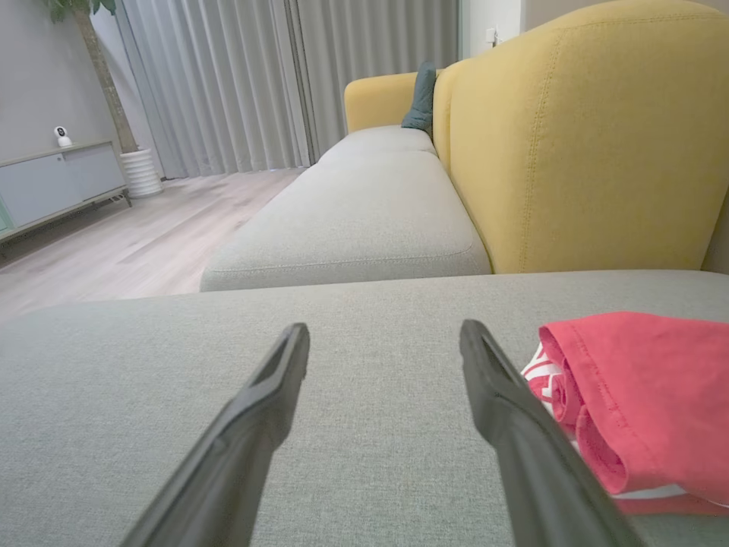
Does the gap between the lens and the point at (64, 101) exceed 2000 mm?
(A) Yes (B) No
(A)
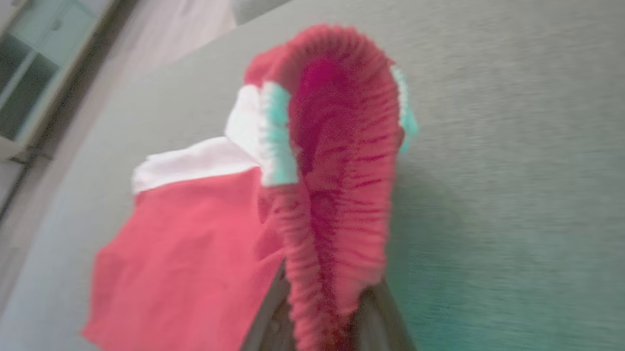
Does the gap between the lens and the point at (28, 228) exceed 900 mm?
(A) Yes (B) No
(A)
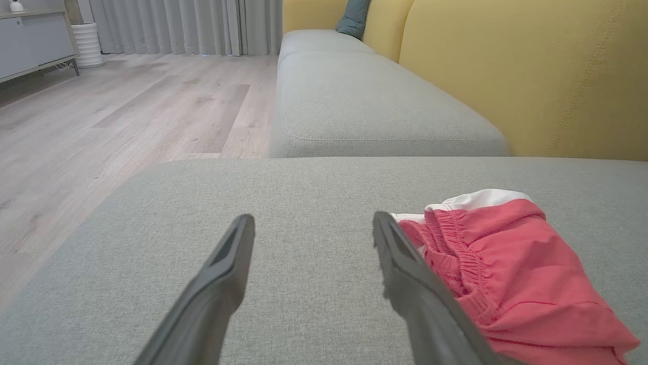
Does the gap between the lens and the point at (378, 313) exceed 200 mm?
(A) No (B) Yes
(B)
